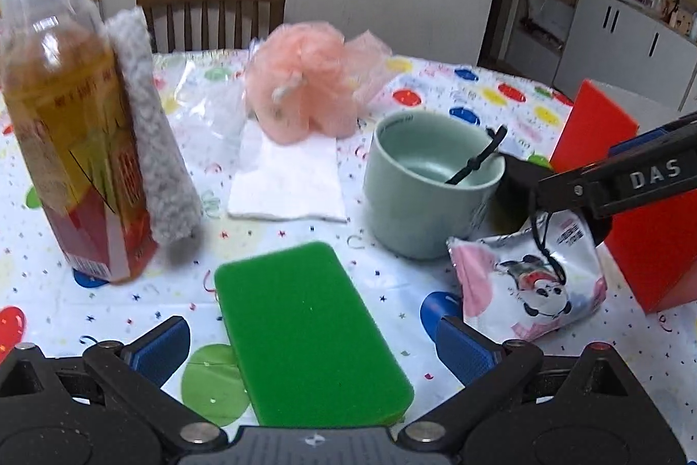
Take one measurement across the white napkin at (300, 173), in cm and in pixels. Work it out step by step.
Physical span ≈ 8.1 cm
Endpoints: (237, 169), (339, 176)
Span in pixels = sqrt((339 - 237)^2 + (176 - 169)^2) = 102 px
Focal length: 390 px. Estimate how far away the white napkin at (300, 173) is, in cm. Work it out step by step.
Distance = focal length * physical span / span in pixels = 390 * 8.1 / 102 = 31.0 cm
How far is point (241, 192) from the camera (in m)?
0.28
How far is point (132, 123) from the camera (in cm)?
18.2
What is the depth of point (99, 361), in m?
0.08
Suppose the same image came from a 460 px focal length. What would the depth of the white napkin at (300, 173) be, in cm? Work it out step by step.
Distance = focal length * physical span / span in pixels = 460 * 8.1 / 102 = 36.5 cm
